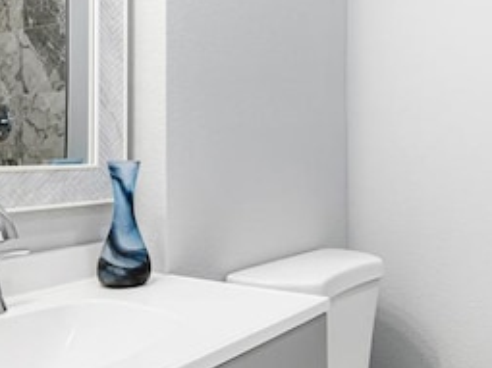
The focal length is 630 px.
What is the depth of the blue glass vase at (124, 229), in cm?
108.5
